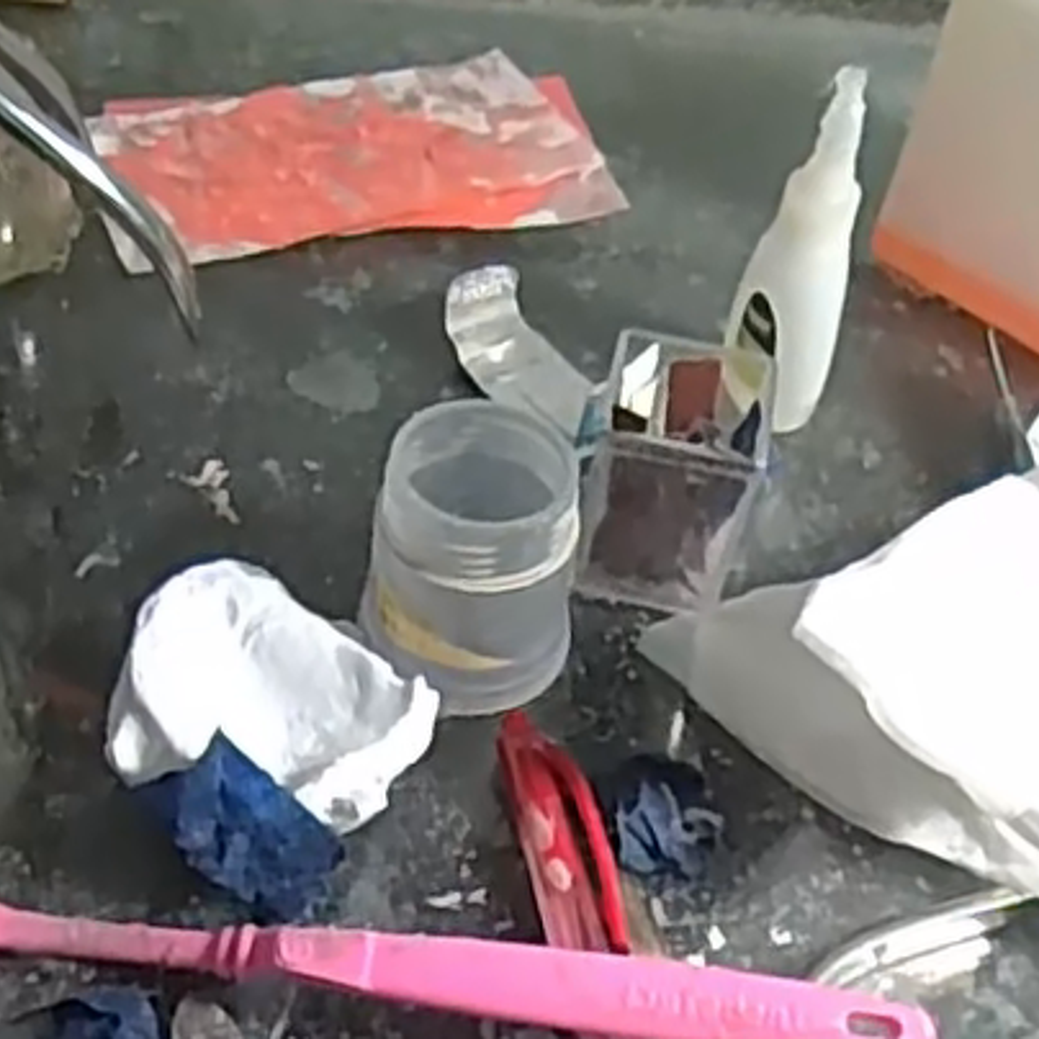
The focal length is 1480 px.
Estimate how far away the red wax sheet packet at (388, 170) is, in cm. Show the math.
Edge pixels: (117, 170), (583, 119)
Real size: about 13.9 cm
Size in pixels = sqrt((583 - 117)^2 + (170 - 119)^2) = 469 px
Distance = focal length * real size / size in pixels = 1480 * 13.9 / 469 = 43.9 cm
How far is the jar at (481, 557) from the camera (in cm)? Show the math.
Edge pixels: (467, 398), (467, 716)
Real size: about 6.5 cm
Size in pixels = 716 - 398 = 318 px
Distance = focal length * real size / size in pixels = 1480 * 6.5 / 318 = 30.3 cm
